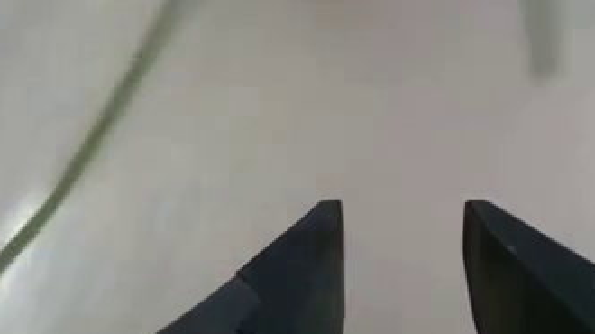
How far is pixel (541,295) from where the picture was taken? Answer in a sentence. I'd estimate 7.0 cm.
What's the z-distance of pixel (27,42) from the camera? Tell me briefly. 24.2 cm from the camera.
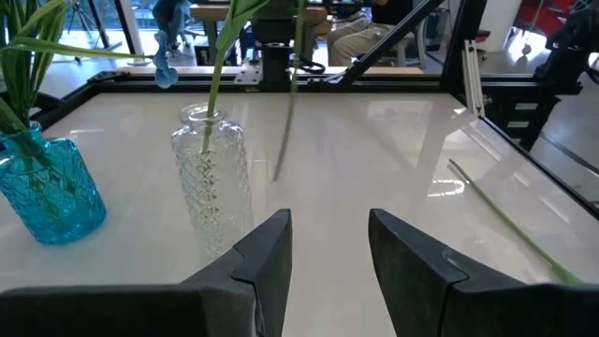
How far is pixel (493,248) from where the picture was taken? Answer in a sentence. I'd estimate 29.6 cm.
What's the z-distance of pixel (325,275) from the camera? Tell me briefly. 26.8 cm from the camera.
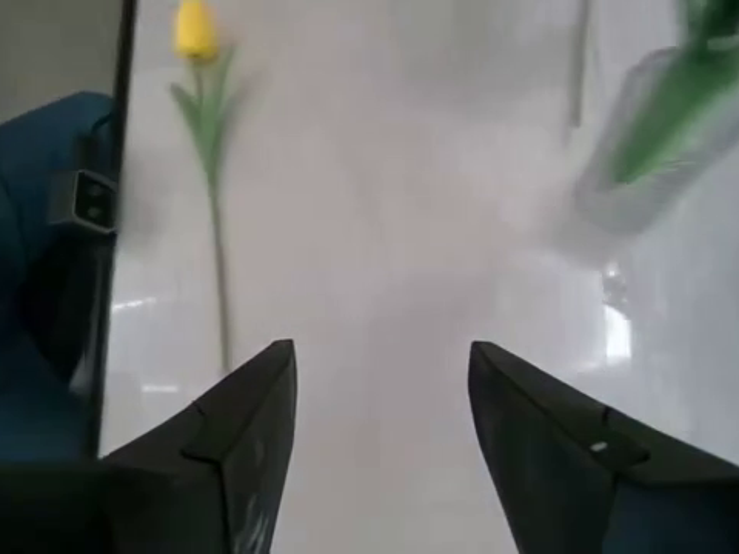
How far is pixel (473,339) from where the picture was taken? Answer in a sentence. I'd estimate 33.5 cm.
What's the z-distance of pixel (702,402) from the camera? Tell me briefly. 30.1 cm from the camera.
